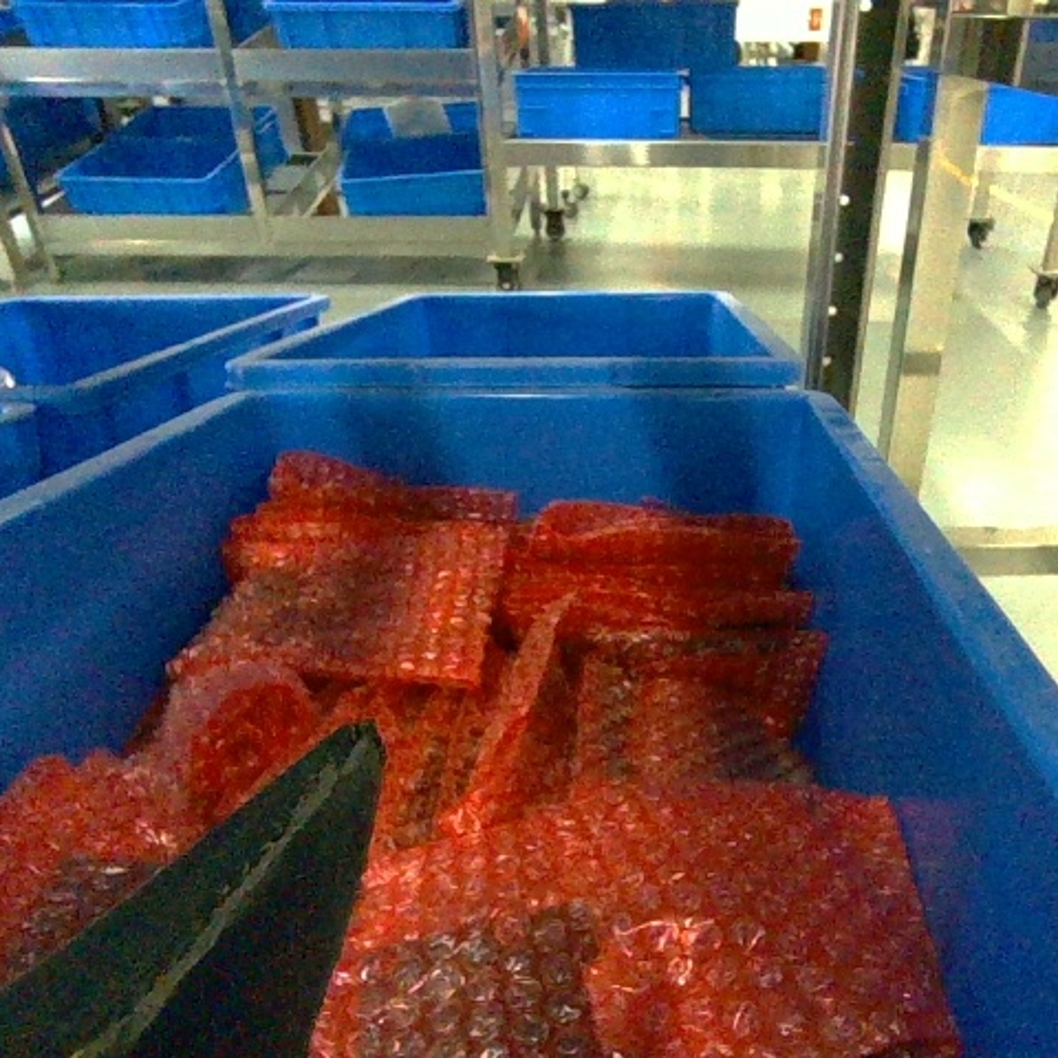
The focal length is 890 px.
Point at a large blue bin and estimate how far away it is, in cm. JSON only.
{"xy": [430, 340], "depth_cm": 93.4}
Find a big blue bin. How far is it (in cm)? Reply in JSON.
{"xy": [73, 585], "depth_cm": 34.9}
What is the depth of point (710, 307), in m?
0.94
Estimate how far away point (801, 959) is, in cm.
22.0
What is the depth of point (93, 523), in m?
0.36
